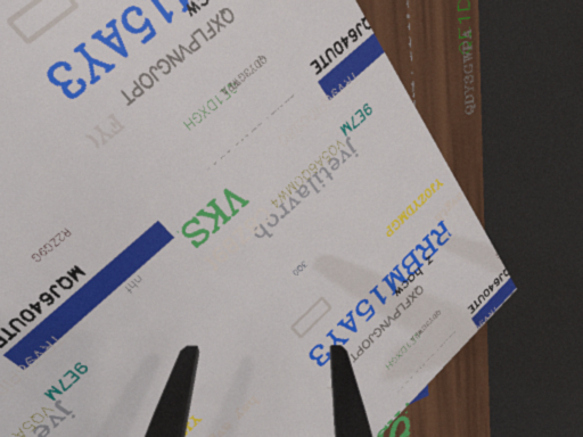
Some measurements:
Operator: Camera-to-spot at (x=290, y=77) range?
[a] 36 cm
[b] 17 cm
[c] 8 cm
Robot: [b] 17 cm
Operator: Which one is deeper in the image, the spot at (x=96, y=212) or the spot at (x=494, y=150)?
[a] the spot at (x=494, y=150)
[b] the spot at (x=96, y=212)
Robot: [a] the spot at (x=494, y=150)
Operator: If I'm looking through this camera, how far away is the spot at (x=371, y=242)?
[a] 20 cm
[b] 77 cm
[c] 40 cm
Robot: [a] 20 cm
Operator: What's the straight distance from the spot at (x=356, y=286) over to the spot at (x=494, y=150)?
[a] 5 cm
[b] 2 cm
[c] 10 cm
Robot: [c] 10 cm
